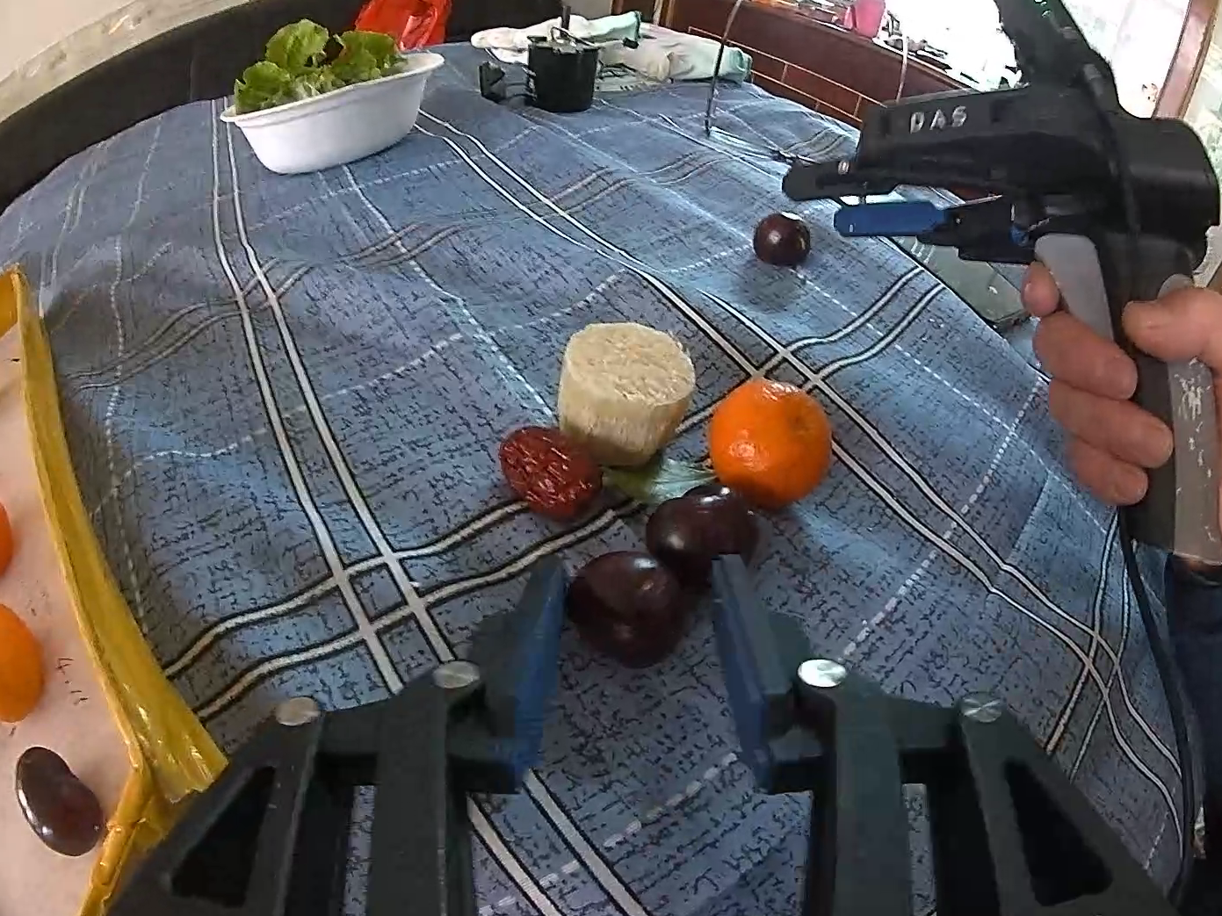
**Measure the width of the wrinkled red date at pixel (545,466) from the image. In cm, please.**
2.1 centimeters

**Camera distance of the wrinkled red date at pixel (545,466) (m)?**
0.141 meters

